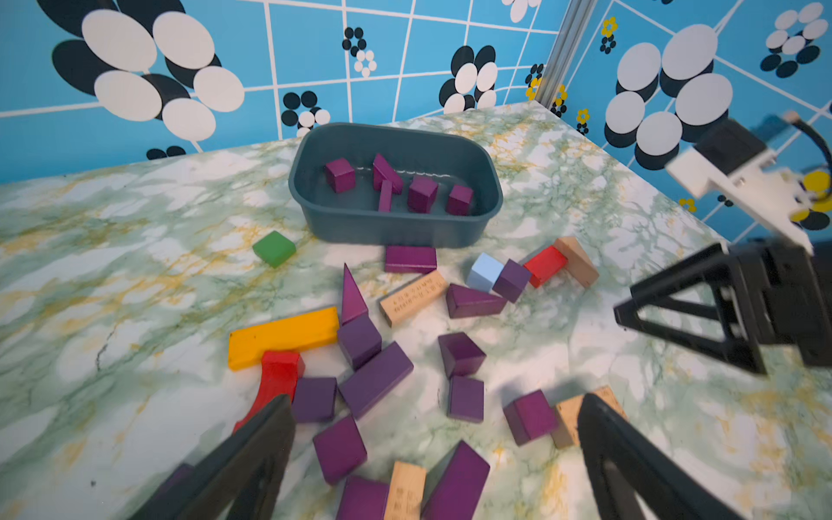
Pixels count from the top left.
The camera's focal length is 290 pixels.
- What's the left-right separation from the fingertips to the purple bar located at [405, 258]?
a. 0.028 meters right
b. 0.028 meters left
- b. 0.028 meters left
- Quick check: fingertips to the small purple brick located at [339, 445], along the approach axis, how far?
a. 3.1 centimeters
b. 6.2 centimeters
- b. 6.2 centimeters
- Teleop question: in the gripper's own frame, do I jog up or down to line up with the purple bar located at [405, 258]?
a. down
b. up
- a. down
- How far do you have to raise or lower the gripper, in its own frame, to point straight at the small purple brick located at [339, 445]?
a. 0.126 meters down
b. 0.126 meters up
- a. 0.126 meters down
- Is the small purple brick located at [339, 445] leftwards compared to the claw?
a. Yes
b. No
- a. Yes
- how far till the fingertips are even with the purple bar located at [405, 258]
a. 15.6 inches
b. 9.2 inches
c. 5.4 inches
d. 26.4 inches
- b. 9.2 inches
